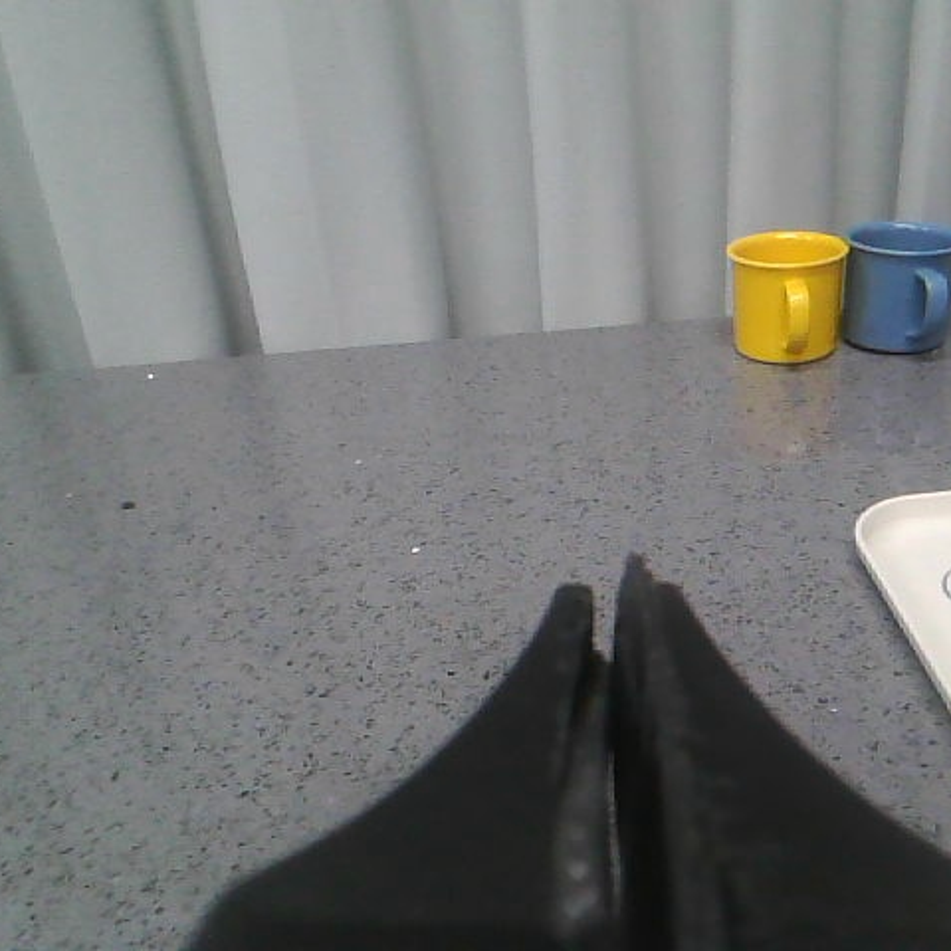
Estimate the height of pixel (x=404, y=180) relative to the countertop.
roughly 11.7 centimetres

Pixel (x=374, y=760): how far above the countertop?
roughly 0.0 centimetres

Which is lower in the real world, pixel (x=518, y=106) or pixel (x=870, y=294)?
pixel (x=870, y=294)

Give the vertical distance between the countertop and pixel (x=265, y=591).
roughly 0.0 centimetres

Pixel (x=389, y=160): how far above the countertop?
roughly 13.0 centimetres

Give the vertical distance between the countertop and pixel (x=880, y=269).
roughly 5.8 centimetres

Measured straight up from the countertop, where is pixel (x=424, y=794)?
roughly 18.7 centimetres

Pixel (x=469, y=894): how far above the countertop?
roughly 19.2 centimetres

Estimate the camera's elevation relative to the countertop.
roughly 24.2 centimetres

